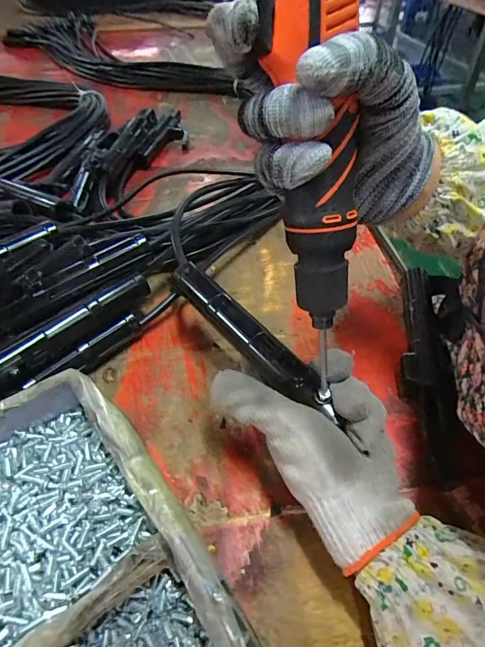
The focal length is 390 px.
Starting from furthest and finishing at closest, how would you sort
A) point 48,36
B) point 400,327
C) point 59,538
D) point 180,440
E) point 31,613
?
1. point 48,36
2. point 400,327
3. point 180,440
4. point 59,538
5. point 31,613

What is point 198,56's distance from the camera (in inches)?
41.92

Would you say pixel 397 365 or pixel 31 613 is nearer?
pixel 31 613

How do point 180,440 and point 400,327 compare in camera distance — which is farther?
point 400,327

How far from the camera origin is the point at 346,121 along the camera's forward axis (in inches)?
7.59

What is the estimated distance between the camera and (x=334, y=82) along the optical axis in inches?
6.51

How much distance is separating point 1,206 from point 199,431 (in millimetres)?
348

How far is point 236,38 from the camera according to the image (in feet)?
0.559

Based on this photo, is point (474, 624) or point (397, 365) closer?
point (474, 624)

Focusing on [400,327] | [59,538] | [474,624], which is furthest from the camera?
[400,327]

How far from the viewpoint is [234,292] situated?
44.4cm

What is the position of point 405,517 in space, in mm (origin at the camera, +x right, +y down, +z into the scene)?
(97, 116, 227)

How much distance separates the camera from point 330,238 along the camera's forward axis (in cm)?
21.0

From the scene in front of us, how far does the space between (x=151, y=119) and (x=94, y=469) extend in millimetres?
596

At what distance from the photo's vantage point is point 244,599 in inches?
9.57

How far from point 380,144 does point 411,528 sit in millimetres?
214

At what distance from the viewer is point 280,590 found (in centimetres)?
24.6

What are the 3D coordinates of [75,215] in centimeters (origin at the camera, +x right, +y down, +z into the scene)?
(-20.1, -12.9, 47.7)

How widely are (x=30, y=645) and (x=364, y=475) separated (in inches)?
7.85

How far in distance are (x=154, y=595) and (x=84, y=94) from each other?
33.82 inches

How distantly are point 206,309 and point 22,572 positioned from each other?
0.217 meters

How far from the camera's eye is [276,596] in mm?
244

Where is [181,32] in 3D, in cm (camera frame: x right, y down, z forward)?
(-19.9, -94.8, 130.9)
